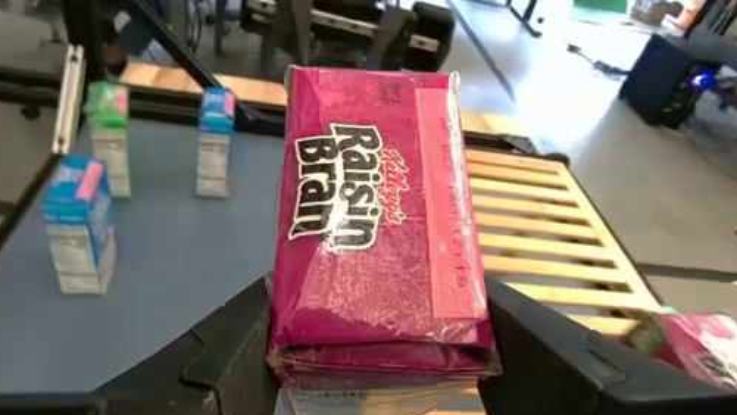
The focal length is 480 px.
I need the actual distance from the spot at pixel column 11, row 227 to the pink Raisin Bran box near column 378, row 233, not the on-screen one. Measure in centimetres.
59
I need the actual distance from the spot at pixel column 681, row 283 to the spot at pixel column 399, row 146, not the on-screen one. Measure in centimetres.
249
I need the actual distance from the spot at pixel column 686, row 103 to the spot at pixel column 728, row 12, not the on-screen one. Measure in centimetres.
68
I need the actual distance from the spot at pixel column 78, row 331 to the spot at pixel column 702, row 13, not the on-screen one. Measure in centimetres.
456
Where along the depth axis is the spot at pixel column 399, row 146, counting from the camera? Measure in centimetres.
11
